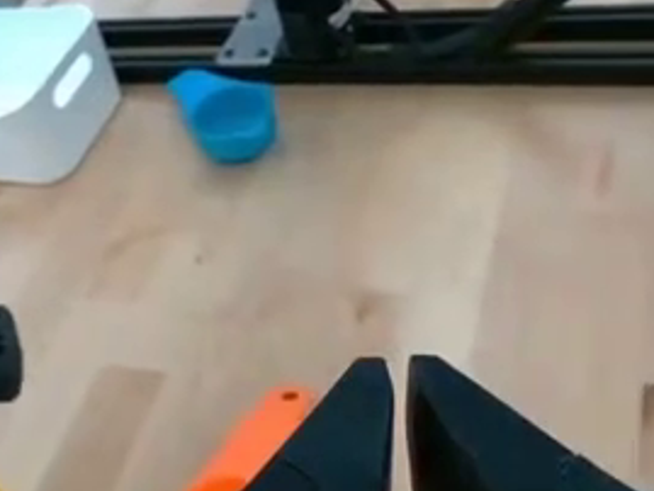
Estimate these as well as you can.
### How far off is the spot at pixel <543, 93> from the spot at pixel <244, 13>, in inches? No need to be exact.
That's roughly 11 inches.

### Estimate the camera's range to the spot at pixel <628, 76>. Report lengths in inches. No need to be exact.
The depth is 23 inches.

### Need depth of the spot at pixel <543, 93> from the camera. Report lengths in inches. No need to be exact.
Roughly 23 inches from the viewpoint.

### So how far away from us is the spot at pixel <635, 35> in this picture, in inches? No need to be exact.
Approximately 24 inches.

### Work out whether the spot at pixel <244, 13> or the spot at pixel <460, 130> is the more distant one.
It would be the spot at pixel <244, 13>.

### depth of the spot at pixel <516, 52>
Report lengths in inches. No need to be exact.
The camera is 24 inches from the spot at pixel <516, 52>.

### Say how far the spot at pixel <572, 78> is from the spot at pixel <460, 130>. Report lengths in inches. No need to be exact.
That's roughly 4 inches.

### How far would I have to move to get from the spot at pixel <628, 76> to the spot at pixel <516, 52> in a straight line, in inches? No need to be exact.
Estimated: 3 inches.

